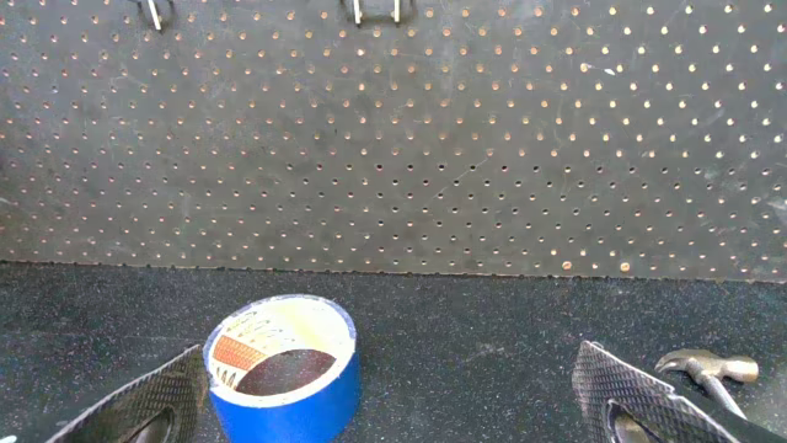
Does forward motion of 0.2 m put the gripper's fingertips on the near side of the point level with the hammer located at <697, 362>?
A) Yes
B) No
B) No
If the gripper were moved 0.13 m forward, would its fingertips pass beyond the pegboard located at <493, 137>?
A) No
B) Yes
A) No
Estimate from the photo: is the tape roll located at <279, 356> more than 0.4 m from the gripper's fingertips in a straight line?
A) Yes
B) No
B) No
